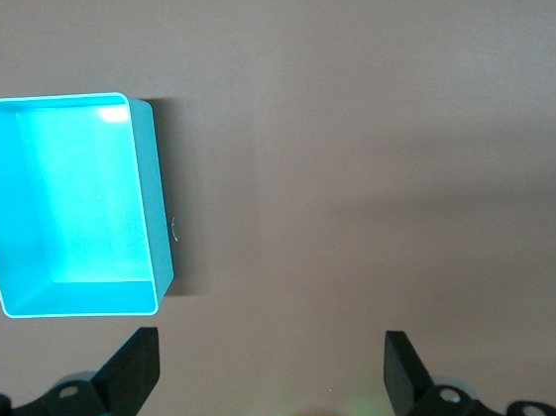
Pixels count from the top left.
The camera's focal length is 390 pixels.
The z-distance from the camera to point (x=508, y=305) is 64.3cm.
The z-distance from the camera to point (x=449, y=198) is 60.7cm.
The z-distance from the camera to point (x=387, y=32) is 55.7cm.
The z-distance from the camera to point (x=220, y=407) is 73.2cm.
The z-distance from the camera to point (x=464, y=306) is 64.9cm.
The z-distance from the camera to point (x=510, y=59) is 55.2cm.
